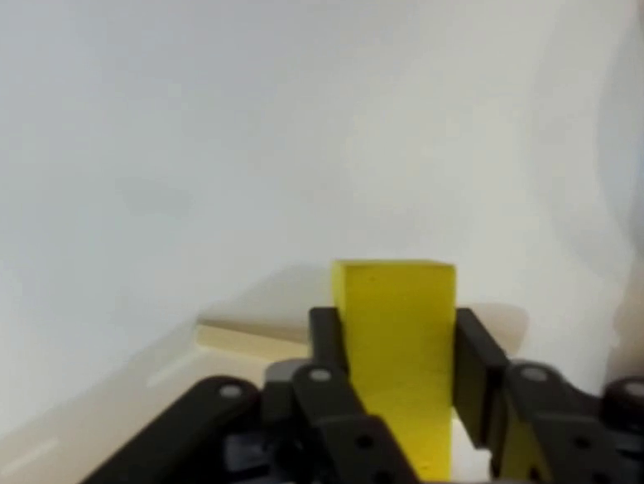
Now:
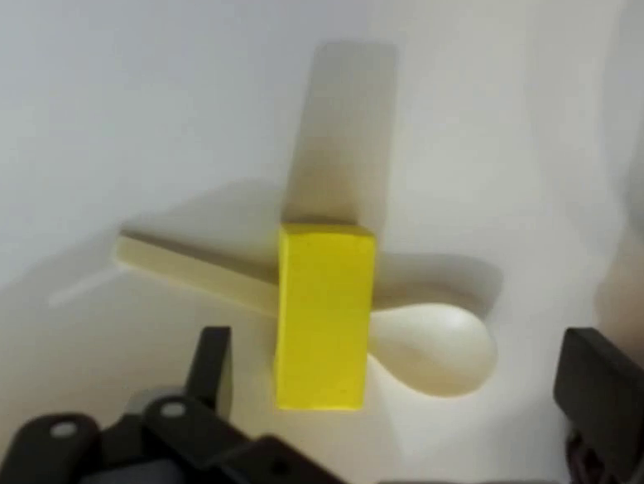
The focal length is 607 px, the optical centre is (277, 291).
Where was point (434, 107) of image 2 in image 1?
[449, 184]
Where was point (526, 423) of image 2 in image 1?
hidden
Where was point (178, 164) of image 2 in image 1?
[238, 262]
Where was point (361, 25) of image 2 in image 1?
[377, 127]
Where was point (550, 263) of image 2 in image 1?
[569, 298]
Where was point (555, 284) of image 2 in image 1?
[574, 315]
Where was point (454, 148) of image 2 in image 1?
[470, 215]
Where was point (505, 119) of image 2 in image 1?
[513, 184]
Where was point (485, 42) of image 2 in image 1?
[487, 123]
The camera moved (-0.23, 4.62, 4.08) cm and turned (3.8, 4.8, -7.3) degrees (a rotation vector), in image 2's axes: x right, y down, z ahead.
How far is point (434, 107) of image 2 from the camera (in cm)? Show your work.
In image 1: (449, 184)
Lens distortion: small
Corrected for the turn = (449, 184) rotated by (-3.8, -4.8, 7.3) degrees = (403, 246)
Shift in y = 246 − 107 = 139 px
Pixels from centre = 246 − 291 = -45 px
Depth = (focal length × move down − pixels from centre × move ahead) / shift = (607 × 4.62 − (-45) × 4.08) / 139 = (2804.34 − (-183.6)) / 139 = 2987.94 / 139 = 21.5 cm
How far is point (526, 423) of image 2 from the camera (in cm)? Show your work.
In image 1: hidden, so can't triangulate
Estimated depth ≈ 24.8 cm
